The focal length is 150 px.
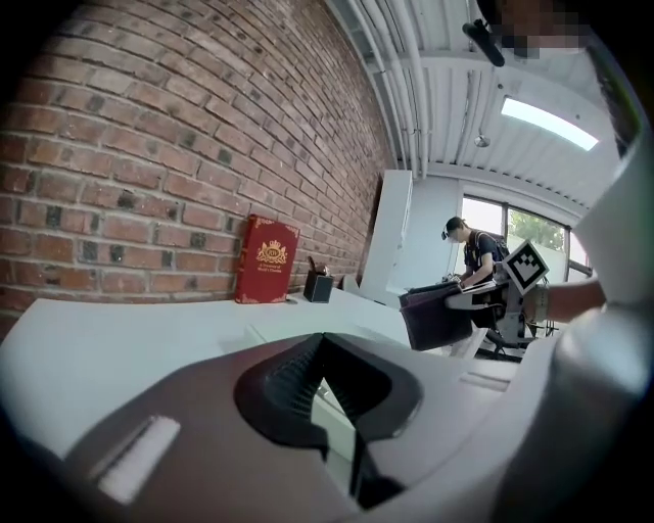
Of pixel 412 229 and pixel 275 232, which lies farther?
pixel 412 229

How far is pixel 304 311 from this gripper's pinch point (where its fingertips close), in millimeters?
438

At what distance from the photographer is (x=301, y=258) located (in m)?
0.72

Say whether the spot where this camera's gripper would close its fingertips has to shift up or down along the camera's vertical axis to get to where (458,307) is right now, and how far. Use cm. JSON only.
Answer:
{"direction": "down", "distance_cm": 3.4}

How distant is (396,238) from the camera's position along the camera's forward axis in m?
1.30

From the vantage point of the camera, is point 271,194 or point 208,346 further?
point 271,194

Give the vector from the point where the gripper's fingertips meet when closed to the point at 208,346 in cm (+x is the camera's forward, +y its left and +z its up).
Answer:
(11.9, 22.4, -11.1)

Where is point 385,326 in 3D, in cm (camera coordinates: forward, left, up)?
(54.2, -23.9, -25.6)

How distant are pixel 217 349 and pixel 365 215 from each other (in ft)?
4.44

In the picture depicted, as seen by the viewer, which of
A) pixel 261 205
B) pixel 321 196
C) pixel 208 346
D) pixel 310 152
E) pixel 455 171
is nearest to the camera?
pixel 208 346

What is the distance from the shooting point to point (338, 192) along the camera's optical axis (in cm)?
85.6

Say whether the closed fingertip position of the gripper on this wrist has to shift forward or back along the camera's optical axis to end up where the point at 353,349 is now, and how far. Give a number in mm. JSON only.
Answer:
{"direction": "back", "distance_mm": 28}

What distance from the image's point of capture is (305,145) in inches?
21.67

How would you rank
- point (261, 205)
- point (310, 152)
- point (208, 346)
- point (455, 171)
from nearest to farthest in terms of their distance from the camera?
point (208, 346), point (261, 205), point (310, 152), point (455, 171)

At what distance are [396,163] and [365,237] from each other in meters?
1.71

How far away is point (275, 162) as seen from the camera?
46.7 centimetres

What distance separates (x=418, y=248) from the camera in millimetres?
2230

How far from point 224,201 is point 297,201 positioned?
0.30 metres

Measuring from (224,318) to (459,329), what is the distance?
0.53 meters

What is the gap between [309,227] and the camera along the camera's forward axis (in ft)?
2.32

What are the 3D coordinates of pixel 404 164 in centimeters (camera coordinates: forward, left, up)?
(195.7, -121.7, 143.6)

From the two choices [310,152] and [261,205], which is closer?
[261,205]

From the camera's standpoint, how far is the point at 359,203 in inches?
45.34

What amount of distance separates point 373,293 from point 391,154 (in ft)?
6.14

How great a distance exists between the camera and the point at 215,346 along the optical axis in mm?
237

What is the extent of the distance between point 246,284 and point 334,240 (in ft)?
2.05

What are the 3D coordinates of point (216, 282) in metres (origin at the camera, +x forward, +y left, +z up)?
(0.399, 0.316, -0.067)
